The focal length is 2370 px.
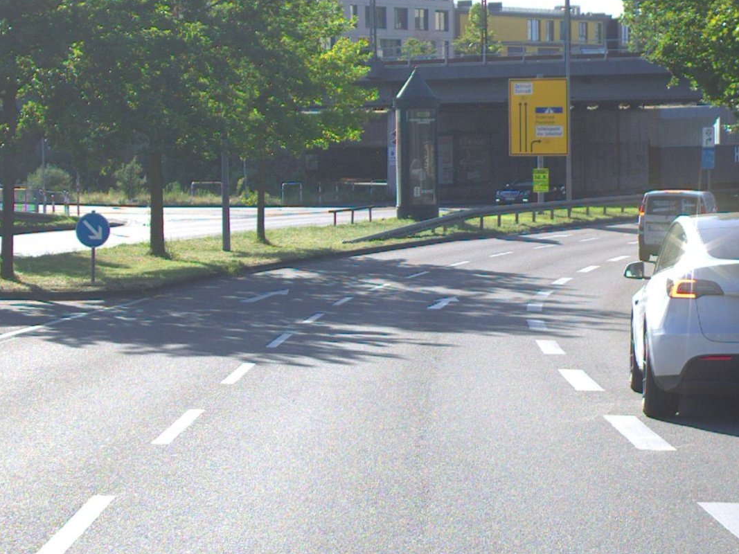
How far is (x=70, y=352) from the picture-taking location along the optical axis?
26.3 metres

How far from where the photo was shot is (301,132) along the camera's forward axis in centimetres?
6259

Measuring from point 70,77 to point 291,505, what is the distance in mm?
29295

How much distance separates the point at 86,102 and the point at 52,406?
2182cm

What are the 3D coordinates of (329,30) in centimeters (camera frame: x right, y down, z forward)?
(-95, -584, 5652)

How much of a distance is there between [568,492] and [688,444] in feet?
11.1

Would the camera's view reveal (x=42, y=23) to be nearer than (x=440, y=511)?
No

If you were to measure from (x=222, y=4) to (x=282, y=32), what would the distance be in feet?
7.75

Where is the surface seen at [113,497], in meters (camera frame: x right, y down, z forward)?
(-1.43, 1.22, 13.26)

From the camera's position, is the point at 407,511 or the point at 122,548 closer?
the point at 122,548

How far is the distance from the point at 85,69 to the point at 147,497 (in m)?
29.6

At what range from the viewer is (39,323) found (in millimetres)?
32087

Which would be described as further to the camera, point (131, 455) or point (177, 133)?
point (177, 133)

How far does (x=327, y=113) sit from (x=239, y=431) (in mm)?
46091

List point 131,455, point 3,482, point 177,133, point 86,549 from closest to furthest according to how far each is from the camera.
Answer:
point 86,549 < point 3,482 < point 131,455 < point 177,133

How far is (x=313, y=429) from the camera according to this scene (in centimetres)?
1789

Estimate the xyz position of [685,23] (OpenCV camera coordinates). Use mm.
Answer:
(5490, -4382, 41122)

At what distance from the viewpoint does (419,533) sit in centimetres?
1184

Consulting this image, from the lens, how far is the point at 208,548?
11248mm

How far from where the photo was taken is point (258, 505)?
515 inches

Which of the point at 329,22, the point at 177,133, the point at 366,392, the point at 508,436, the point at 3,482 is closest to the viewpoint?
the point at 3,482

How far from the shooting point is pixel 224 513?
41.4 ft

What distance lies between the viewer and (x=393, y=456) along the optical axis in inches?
621
